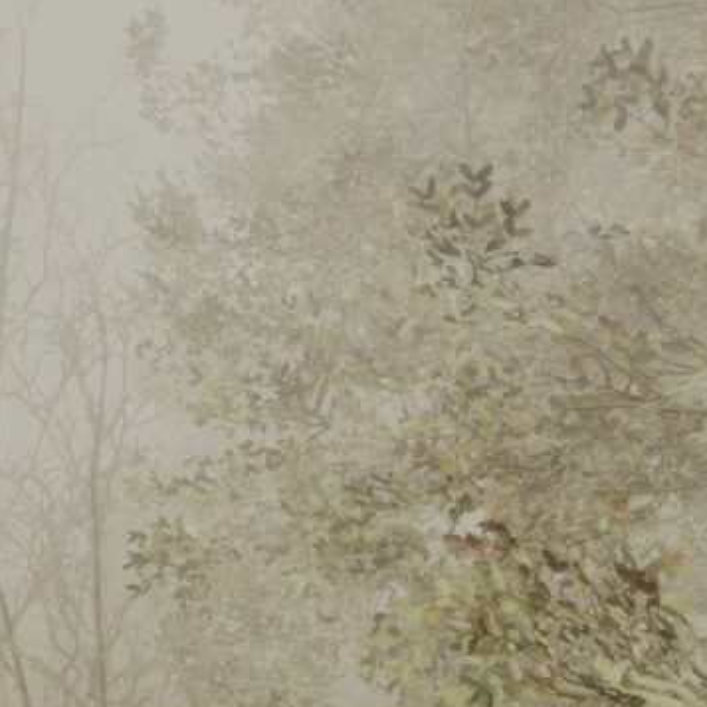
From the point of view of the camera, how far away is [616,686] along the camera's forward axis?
11.5 feet

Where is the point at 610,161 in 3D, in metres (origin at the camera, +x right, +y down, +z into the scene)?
(4.10, -3.09, 11.68)

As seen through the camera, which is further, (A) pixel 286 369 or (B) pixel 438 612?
(A) pixel 286 369

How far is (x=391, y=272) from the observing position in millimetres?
8551

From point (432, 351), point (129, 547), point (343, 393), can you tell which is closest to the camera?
point (343, 393)

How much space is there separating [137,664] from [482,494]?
5982 mm

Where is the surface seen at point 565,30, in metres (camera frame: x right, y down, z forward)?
(2.19, -3.45, 7.72)

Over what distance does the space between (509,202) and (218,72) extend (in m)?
7.69

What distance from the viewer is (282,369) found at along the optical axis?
609 cm

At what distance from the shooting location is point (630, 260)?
23.3 ft

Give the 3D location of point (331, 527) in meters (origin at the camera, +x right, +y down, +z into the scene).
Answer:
(-0.23, 1.61, 5.69)

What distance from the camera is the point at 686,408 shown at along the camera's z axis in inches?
204

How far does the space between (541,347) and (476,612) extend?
16.3ft

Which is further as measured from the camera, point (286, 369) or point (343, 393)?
point (343, 393)

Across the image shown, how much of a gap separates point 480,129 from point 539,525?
8.52 m

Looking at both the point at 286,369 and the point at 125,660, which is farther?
the point at 125,660

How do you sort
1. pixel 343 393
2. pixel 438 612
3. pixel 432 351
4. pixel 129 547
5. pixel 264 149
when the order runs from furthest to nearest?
pixel 129 547 > pixel 264 149 > pixel 432 351 > pixel 343 393 > pixel 438 612

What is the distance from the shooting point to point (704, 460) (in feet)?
18.8

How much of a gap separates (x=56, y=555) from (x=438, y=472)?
561cm

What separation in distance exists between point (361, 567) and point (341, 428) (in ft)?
25.1

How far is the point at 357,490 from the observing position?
5119 millimetres

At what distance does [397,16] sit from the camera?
8308 mm

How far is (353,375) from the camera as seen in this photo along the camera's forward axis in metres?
6.92
